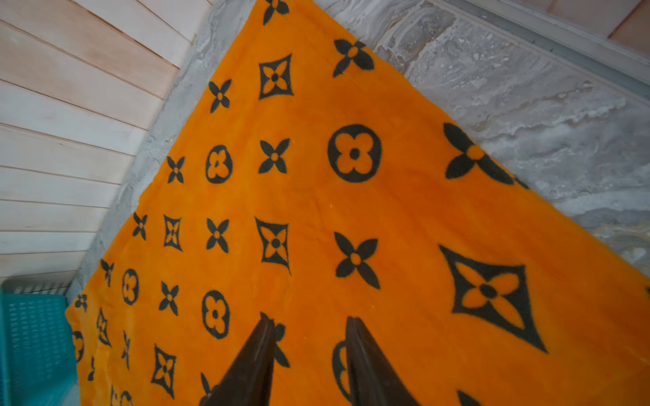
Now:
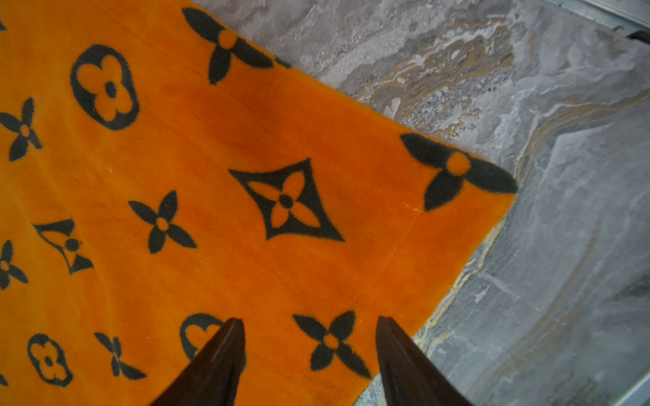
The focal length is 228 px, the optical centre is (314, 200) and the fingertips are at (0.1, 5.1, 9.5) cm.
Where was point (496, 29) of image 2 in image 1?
out of view
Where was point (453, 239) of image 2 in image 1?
out of view
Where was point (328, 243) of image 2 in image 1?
[528, 347]
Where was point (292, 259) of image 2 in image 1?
[473, 341]
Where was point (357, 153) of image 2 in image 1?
[587, 282]
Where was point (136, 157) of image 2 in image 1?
[355, 204]
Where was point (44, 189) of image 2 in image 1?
[273, 198]
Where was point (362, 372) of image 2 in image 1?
out of view
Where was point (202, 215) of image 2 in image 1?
[394, 267]
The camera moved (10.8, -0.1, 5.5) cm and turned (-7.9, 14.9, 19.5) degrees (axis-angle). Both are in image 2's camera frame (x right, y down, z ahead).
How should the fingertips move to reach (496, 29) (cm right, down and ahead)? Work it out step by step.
In image 1: out of view, so can't triangulate
Depth: about 11.3 cm
Right of the camera: about 9.1 cm
Down from the camera: about -7.9 cm
From the fingertips = (right, down, depth) - fingertips = (9.1, -7.9, 11.3) - (0.1, 5.1, 9.5) = (9.0, -13.0, 1.8) cm
Between the fingers? no
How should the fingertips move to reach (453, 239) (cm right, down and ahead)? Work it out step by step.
In image 1: out of view, so can't triangulate
Depth: about 13.0 cm
Right of the camera = (x - centre x) * depth / focal length = (453 - 314) * 13.0 / 228 = 7.9 cm
Down from the camera = (y - centre y) * depth / focal length = (239 - 200) * 13.0 / 228 = 2.2 cm
From the fingertips = (right, down, depth) - fingertips = (7.9, 2.2, 13.0) - (0.1, 5.1, 9.5) = (7.8, -2.9, 3.5) cm
Between the fingers? no
